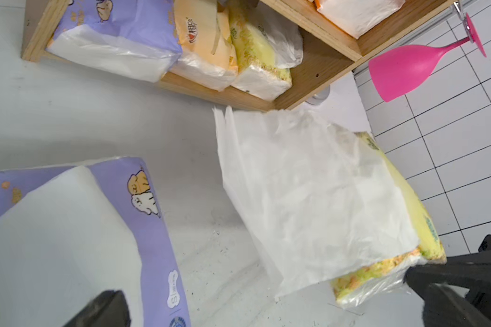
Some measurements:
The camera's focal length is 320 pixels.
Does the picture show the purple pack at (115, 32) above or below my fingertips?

above

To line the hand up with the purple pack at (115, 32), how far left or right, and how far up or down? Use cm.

left 12.5 and up 3.0

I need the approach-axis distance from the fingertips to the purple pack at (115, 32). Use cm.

20.6

